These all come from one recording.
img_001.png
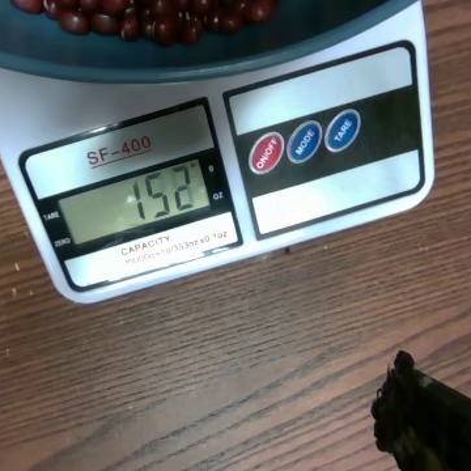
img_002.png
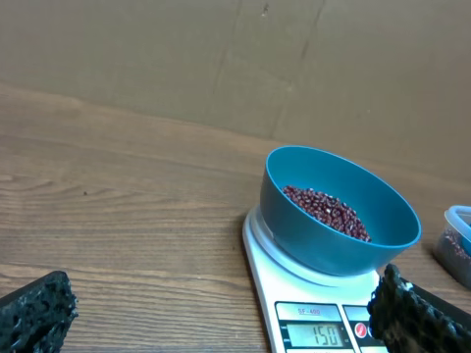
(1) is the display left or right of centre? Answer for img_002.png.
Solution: Right
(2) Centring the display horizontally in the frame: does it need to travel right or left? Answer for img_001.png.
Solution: Right
